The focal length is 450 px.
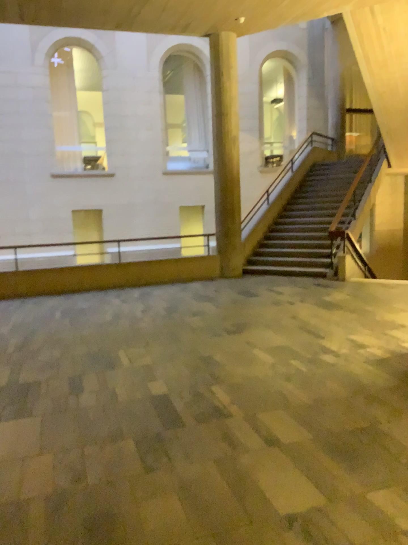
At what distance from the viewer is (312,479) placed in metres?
2.52

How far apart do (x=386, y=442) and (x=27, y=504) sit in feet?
6.98

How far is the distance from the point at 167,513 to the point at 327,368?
2.30m

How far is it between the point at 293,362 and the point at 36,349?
2.68m

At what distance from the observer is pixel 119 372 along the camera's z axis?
4207mm

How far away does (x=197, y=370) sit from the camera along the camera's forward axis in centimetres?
420

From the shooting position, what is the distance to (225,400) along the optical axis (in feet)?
11.7

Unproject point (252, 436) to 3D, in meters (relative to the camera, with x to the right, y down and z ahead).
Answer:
(0.33, 1.12, 2.99)

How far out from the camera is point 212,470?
8.61 feet

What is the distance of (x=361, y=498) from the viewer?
2.34 metres

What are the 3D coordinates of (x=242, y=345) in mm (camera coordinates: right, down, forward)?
(421, 841, 4891)

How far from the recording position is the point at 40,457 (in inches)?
111

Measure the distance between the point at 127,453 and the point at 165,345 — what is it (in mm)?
2117

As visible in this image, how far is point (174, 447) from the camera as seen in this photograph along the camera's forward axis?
2898 millimetres

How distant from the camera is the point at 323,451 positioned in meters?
2.78

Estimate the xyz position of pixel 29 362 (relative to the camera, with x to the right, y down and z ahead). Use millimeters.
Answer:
(-1715, 942, 4500)
